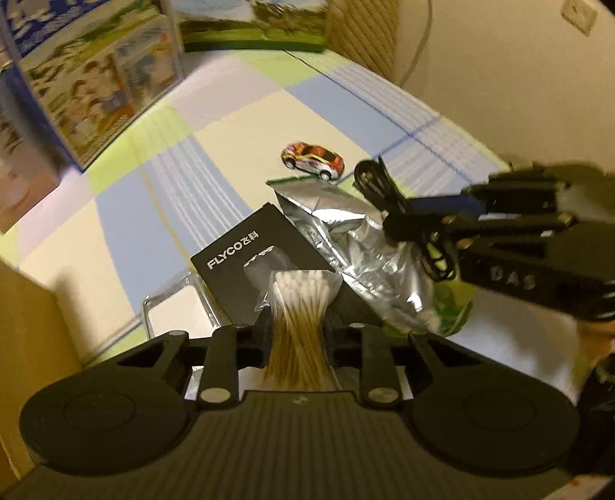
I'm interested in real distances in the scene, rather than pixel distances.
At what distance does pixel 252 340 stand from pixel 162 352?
33 mm

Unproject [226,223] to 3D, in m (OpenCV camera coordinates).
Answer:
(-0.070, -0.019, 0.264)

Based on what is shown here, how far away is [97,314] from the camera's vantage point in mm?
216

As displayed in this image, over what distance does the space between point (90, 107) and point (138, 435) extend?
376mm

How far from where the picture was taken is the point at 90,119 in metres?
0.266

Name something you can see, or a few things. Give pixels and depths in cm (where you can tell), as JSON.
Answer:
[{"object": "cardboard box", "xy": [27, 327]}, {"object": "checked tablecloth", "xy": [127, 215], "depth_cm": 26.6}, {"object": "black FLYCO box", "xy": [246, 250], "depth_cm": 20.3}, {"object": "toy car", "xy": [313, 160], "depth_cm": 27.6}, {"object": "coiled black cable", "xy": [379, 185]}, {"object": "silver foil pouch", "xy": [369, 254], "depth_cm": 20.1}]

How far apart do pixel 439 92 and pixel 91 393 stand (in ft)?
3.323

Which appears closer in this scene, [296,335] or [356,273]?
[296,335]

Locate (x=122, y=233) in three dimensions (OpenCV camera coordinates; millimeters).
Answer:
(-183, -10, 256)

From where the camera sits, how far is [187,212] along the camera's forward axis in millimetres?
268

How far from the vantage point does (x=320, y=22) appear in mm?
366

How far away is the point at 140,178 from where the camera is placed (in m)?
0.288

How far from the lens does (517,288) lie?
0.314 ft

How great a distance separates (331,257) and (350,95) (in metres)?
0.273

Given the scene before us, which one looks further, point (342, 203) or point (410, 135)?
point (410, 135)

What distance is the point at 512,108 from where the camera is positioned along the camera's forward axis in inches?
23.09

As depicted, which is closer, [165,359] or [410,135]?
[165,359]

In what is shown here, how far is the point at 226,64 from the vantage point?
40.3cm
